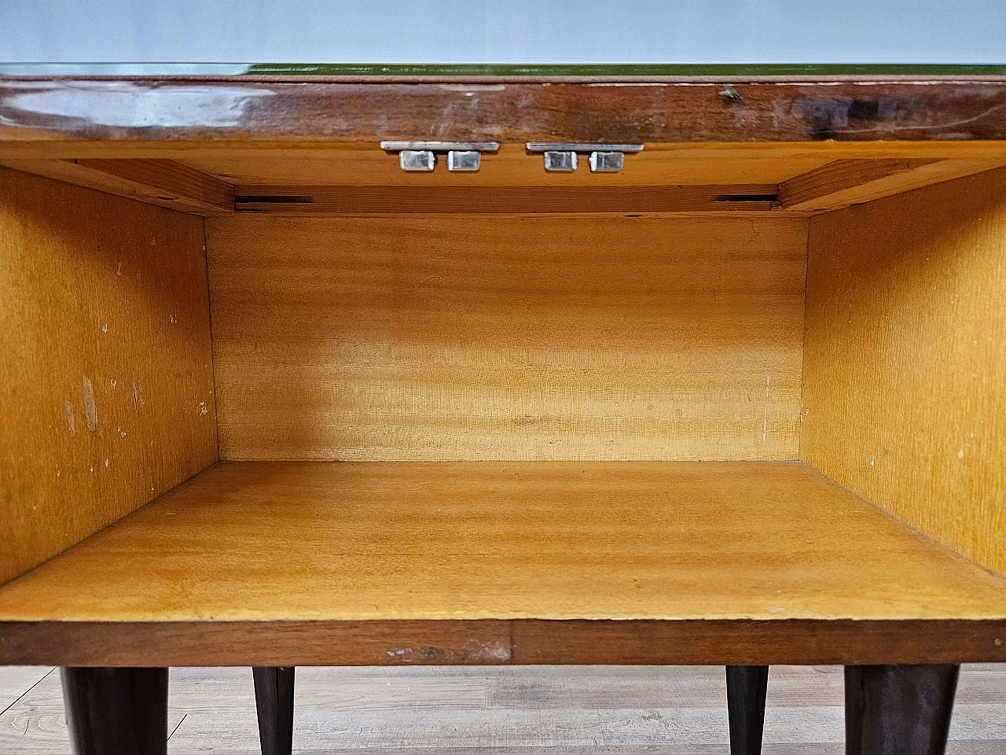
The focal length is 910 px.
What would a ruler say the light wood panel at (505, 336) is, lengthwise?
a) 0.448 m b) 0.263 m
a) 0.448 m

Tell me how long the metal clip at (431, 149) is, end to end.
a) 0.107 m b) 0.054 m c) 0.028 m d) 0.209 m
b) 0.054 m

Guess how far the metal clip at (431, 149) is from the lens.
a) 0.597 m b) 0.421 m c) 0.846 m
b) 0.421 m

